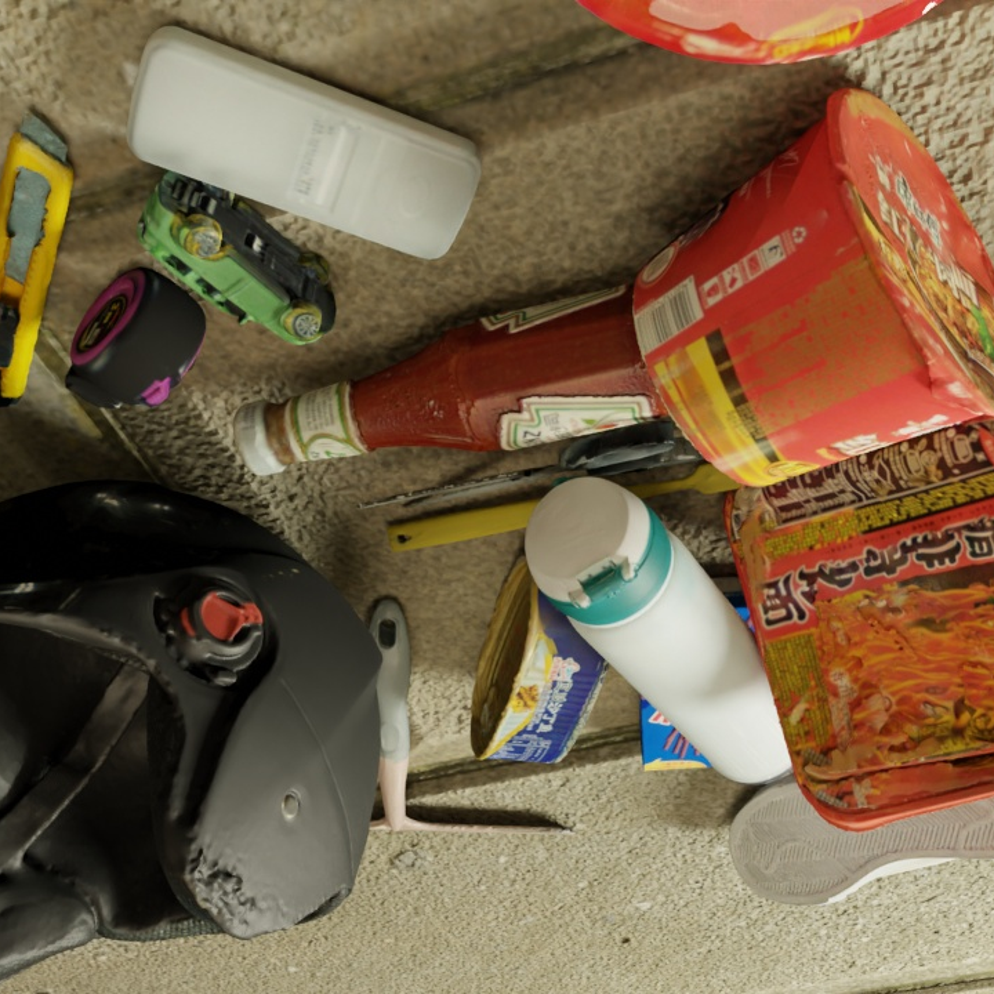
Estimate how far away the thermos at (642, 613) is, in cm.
63.1
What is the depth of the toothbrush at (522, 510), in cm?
65.2
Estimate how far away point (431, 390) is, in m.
0.540
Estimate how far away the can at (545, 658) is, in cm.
70.1
